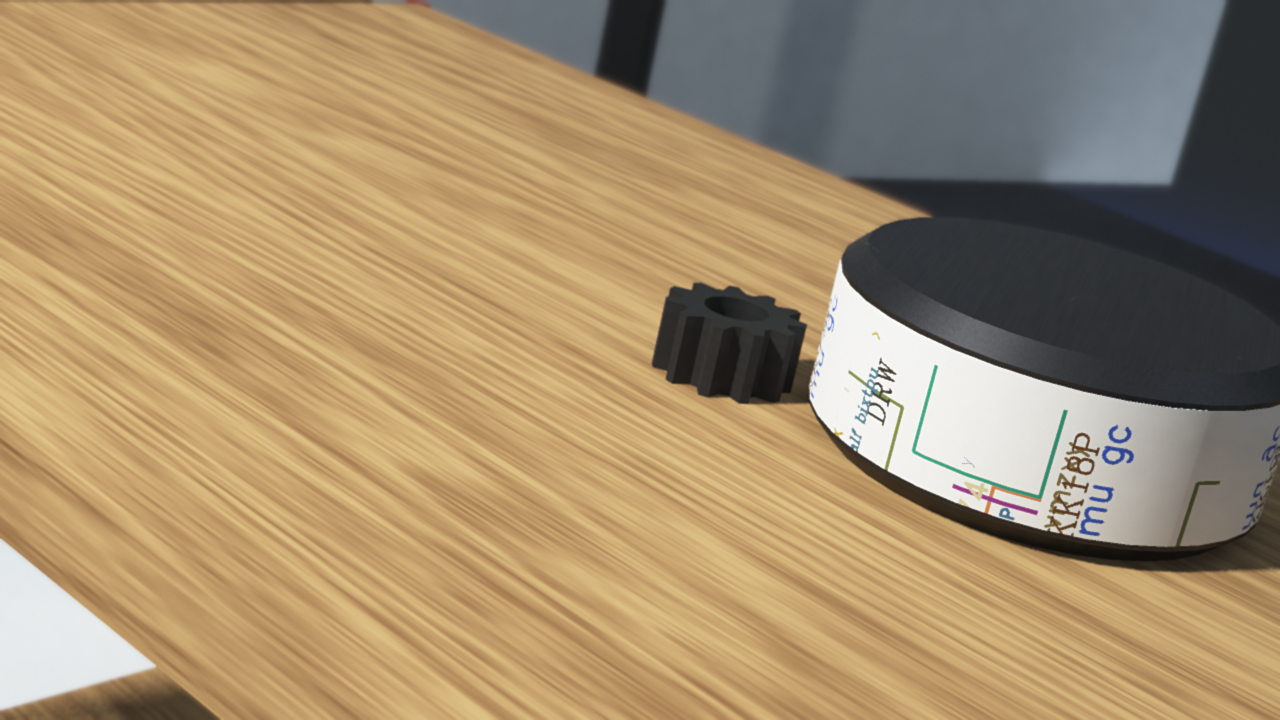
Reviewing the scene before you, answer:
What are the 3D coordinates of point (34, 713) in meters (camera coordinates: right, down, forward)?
(-0.195, 0.114, 0.646)

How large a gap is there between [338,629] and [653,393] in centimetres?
11.6

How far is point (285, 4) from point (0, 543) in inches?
10.99

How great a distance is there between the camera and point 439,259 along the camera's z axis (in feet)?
1.367

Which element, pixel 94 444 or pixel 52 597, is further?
pixel 52 597

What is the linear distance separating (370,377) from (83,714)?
0.348 metres

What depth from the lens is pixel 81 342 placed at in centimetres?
33.8

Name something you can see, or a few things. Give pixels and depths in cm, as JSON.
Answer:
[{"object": "gear", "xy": [728, 343], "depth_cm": 37.1}]

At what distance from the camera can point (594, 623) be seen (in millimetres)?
281

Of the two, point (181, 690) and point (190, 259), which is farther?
point (181, 690)

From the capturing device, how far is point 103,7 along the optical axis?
56.5cm

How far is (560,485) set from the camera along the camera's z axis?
322mm

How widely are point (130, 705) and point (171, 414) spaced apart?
14.59 inches

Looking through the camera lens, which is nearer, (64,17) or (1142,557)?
(1142,557)

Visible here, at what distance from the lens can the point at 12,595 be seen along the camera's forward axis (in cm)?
74.3

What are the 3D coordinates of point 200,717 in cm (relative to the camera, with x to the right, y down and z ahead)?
(-14.5, 11.8, 66.3)

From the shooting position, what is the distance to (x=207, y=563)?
0.902ft

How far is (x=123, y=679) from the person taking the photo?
675mm
